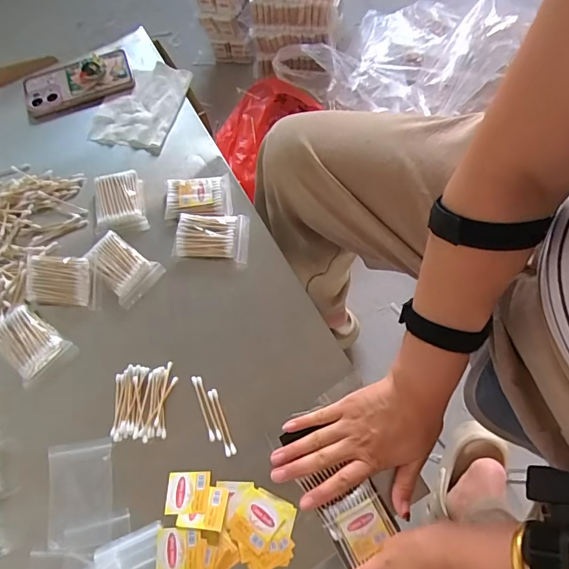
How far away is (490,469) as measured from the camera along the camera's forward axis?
2.205ft

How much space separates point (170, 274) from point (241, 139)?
1.946ft

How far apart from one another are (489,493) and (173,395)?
1.652 ft

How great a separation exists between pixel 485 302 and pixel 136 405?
36.4 centimetres

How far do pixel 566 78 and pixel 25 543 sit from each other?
2.006 ft

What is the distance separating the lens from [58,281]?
50.9cm

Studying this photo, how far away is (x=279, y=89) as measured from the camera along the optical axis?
1.04 meters

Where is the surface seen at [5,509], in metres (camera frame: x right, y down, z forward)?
(-0.300, 0.242, 0.460)

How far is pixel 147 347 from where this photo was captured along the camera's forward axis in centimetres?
49.4

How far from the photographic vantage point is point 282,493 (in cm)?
43.7

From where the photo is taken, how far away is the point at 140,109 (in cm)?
62.0

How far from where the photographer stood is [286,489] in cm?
43.9

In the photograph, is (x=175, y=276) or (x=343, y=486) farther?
(x=175, y=276)

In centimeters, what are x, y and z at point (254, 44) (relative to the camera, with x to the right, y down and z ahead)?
(-7.8, -61.8, 110.0)

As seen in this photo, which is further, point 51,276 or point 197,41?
point 197,41

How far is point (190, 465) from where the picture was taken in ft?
1.47

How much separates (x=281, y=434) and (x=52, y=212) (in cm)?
41.6

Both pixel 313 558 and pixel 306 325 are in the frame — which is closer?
pixel 313 558

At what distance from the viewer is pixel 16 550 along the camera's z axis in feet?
1.47

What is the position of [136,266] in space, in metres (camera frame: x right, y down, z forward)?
(-0.178, -0.022, 0.515)

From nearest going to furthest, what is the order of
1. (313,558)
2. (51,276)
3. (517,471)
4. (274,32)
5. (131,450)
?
(313,558)
(131,450)
(51,276)
(517,471)
(274,32)

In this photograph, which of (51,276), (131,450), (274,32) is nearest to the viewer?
(131,450)

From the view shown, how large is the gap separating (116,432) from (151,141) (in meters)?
0.39
